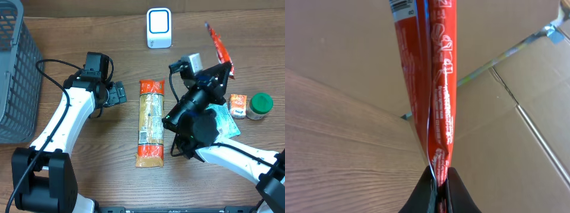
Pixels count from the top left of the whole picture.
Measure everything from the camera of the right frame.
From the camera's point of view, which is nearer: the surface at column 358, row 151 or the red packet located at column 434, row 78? red packet located at column 434, row 78
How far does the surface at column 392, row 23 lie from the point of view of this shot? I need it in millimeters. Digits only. 478
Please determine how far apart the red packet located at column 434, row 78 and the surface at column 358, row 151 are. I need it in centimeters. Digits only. 46.1
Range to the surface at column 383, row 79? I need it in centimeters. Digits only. 61.7
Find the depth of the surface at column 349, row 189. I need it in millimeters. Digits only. 408
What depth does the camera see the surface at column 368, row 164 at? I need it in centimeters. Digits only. 48.9
